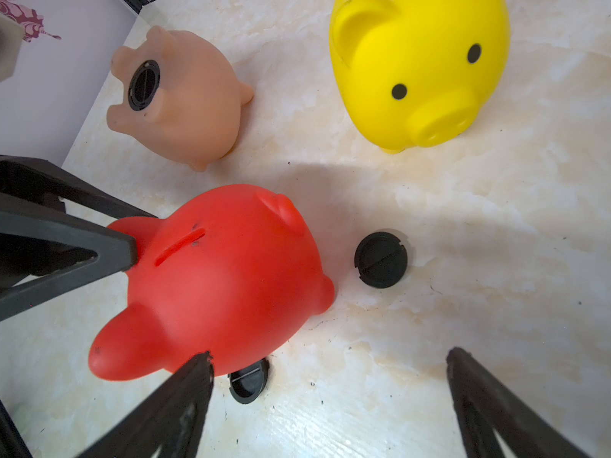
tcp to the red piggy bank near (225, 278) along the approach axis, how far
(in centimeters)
Along the gripper's pointing direction, the red piggy bank near (225, 278) lies ahead of the fingertips by 3.5 centimeters.

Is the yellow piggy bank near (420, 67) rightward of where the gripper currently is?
Yep

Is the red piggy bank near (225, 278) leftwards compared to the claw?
Yep

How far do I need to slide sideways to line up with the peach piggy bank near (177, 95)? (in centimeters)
The side-to-side move that centers the gripper on the peach piggy bank near (177, 95) is 12.9 centimeters to the left.

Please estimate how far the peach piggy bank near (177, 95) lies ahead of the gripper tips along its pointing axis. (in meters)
The forward offset of the peach piggy bank near (177, 95) from the gripper's fingertips along the tool axis is 0.174 meters.

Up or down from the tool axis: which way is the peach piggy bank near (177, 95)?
To aim directly at the peach piggy bank near (177, 95), the end effector must shift, in its own frame, up.

